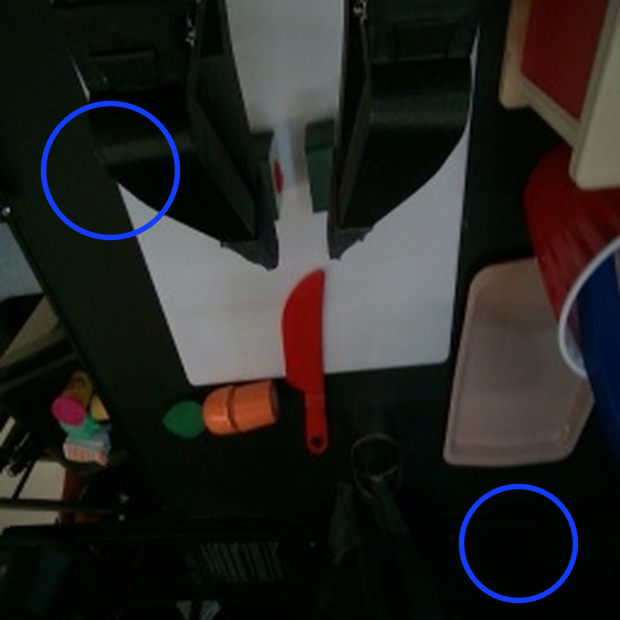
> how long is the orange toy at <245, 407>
~0.079 m
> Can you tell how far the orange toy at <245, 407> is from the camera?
~0.372 m
